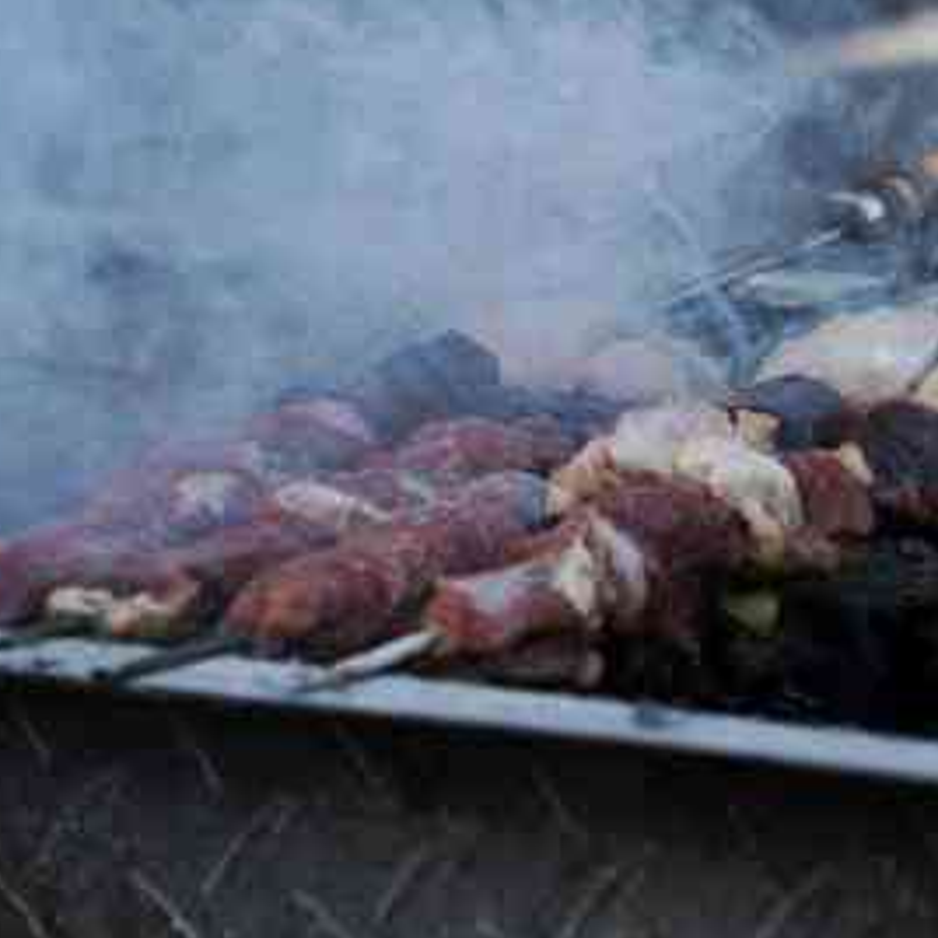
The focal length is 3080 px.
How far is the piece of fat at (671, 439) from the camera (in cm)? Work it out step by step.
Opposite edges: (609, 451), (733, 418)
Physical size ~ 16.9 cm
Apparent size = sqrt((733 - 609)**2 + (451 - 418)**2) = 128 px
Distance from the camera = focal length * physical size / apparent size = 3080 * 16.9 / 128 = 406.7 cm
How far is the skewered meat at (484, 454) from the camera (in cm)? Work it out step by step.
Opposite edges: (390, 457), (578, 437)
Physical size ~ 24.8 cm
Apparent size = sqrt((578 - 390)**2 + (457 - 437)**2) = 189 px
Distance from the camera = focal length * physical size / apparent size = 3080 * 24.8 / 189 = 404.1 cm
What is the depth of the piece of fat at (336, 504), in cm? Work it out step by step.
Opposite edges: (280, 486), (375, 521)
Physical size ~ 12.3 cm
Apparent size = sqrt((375 - 280)**2 + (521 - 486)**2) = 101 px
Distance from the camera = focal length * physical size / apparent size = 3080 * 12.3 / 101 = 375.1 cm
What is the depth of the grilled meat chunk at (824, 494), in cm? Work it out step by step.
Opposite edges: (820, 448), (852, 540)
Physical size ~ 12.8 cm
Apparent size = sqrt((852 - 820)**2 + (540 - 448)**2) = 97 px
Distance from the camera = focal length * physical size / apparent size = 3080 * 12.8 / 97 = 406.4 cm
